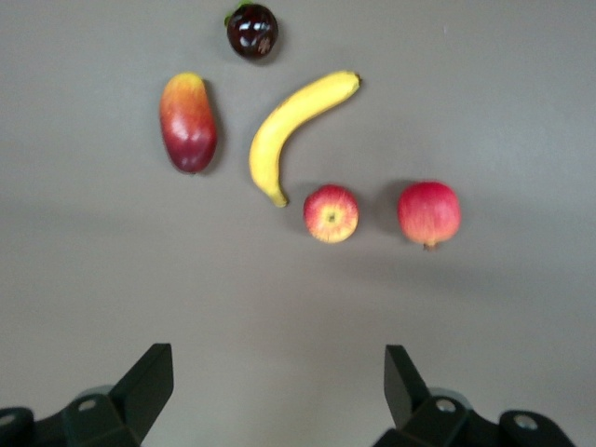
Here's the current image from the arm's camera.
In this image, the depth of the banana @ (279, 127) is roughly 17.3in.
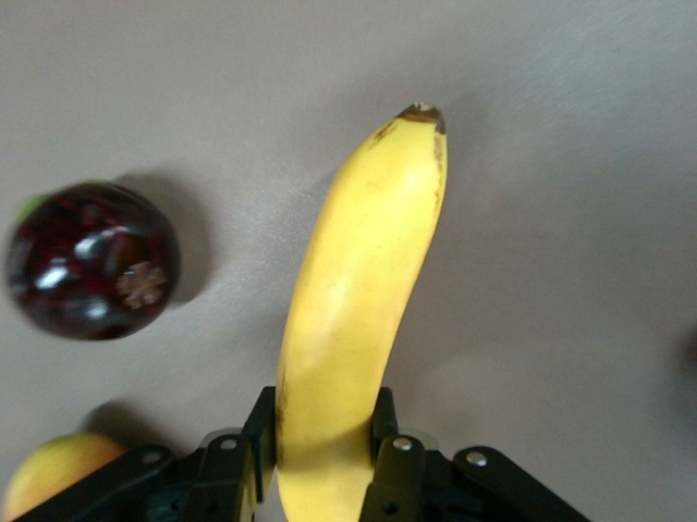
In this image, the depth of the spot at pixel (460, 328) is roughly 7.5in.
